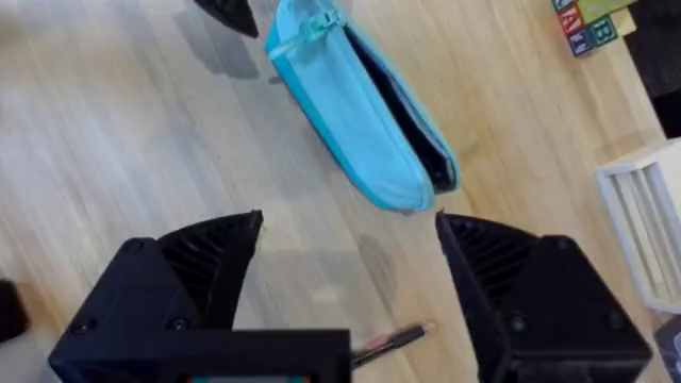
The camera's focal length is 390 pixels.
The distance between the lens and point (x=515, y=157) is 45.2 centimetres.
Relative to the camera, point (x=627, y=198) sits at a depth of 46.9 centimetres.
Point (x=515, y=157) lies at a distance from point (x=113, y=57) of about 42.7 centimetres.
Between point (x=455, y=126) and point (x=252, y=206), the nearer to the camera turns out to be point (x=252, y=206).
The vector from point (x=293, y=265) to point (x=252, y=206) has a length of 6.8 centimetres.
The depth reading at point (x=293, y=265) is 37.4 centimetres.
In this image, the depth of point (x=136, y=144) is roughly 34.8 centimetres.
